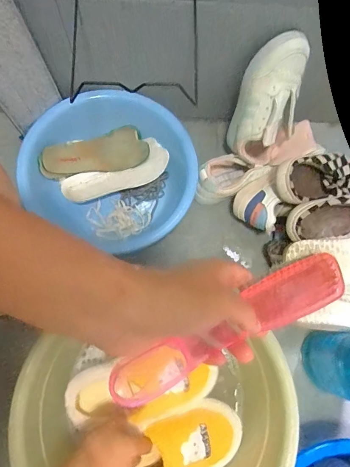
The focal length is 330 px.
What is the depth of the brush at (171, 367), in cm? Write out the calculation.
Edges: (109, 393), (339, 267)
Real size parallel to the image plane ≈ 19.3 cm
Size in pixels = √((339 − 109)² + (393 − 267)²) = 262 px
Distance from the camera = focal length × real size / size in pixels = 330 × 19.3 / 262 = 24.3 cm
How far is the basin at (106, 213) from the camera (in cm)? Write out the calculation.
Edges: (15, 172), (197, 172)
Real size parallel to the image plane ≈ 38.7 cm
Size in pixels = 197 − 15 = 182 px
Distance from the camera = focal length × real size / size in pixels = 330 × 38.7 / 182 = 70.2 cm
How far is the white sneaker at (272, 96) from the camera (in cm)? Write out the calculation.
Edges: (289, 30), (250, 164)
Real size parallel to the image plane ≈ 25.5 cm
Size in pixels = √((289 − 250)² + (164 − 30)²) = 140 px
Distance from the camera = focal length × real size / size in pixels = 330 × 25.5 / 140 = 60.1 cm
